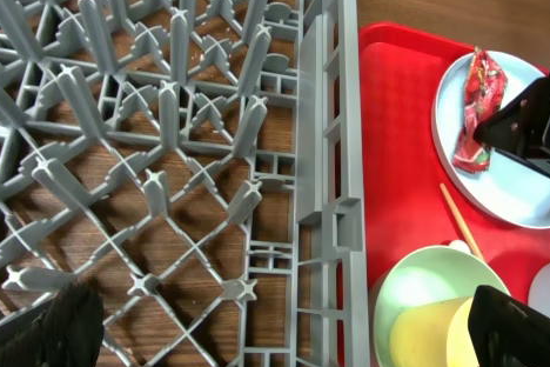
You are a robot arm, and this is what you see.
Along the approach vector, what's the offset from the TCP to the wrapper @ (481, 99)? around 280 mm
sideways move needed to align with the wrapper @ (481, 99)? 184 mm to the right
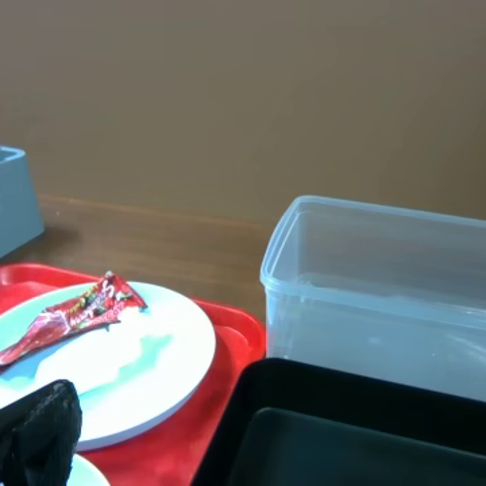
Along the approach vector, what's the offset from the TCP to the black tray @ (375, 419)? around 163 mm
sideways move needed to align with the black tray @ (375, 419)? 61 mm to the right
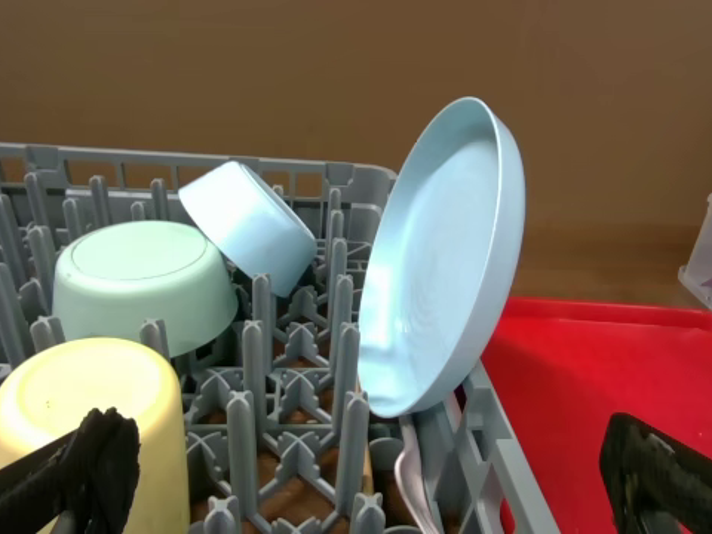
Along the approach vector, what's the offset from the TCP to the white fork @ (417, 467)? around 121 mm
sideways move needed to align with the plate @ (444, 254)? 47 mm to the right
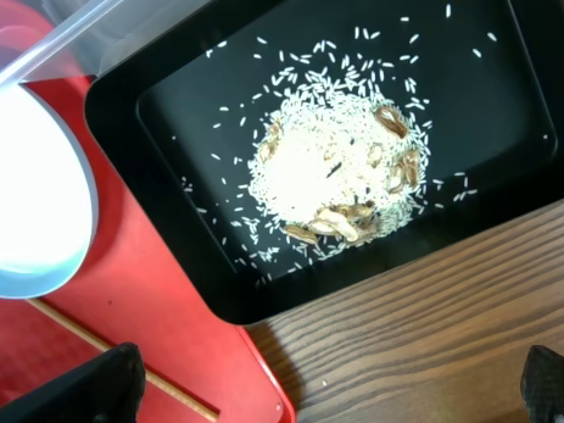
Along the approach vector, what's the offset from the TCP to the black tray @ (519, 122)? around 183 mm
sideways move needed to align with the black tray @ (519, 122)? 118 mm to the right
